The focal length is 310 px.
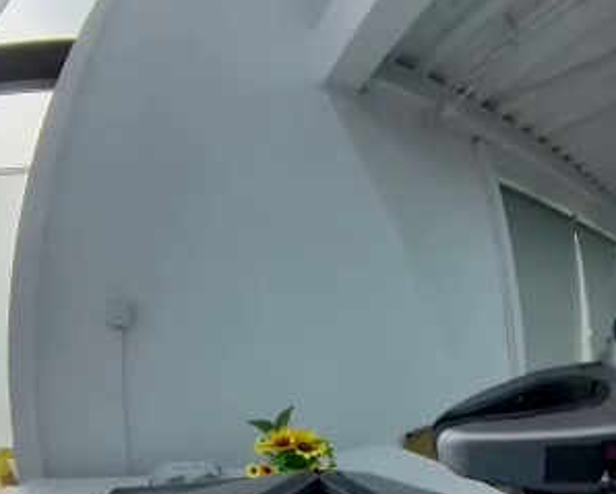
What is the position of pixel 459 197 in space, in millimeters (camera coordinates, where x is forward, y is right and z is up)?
(1696, 847, 306)

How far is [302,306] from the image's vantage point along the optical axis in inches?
44.45

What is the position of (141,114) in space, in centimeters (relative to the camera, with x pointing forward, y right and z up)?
(114.5, -63.5, 53.9)

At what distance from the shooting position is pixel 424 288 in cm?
138.4

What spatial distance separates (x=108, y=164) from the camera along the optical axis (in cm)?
103.8

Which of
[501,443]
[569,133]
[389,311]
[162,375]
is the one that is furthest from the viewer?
[569,133]

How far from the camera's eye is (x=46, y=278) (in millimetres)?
841

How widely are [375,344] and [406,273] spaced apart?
0.36 metres

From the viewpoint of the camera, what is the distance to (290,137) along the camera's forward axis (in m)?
1.36

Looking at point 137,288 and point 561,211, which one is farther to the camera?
point 561,211

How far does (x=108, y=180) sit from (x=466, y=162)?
1861mm

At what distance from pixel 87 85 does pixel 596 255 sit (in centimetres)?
452.2

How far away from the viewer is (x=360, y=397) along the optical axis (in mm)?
1093

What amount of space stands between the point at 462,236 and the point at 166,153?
1.45 metres

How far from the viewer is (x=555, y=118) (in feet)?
6.45

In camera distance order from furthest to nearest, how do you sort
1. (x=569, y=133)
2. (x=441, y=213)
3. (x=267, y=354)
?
1. (x=569, y=133)
2. (x=441, y=213)
3. (x=267, y=354)

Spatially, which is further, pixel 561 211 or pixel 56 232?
pixel 561 211

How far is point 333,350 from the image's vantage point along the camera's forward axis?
1.12 meters

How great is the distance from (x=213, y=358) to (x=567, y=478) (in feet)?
3.32

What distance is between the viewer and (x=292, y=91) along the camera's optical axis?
1450mm

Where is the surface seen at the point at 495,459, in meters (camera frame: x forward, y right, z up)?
(0.093, 0.076, -0.081)

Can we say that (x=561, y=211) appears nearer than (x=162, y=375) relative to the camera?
No

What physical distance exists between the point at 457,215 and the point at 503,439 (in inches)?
68.01
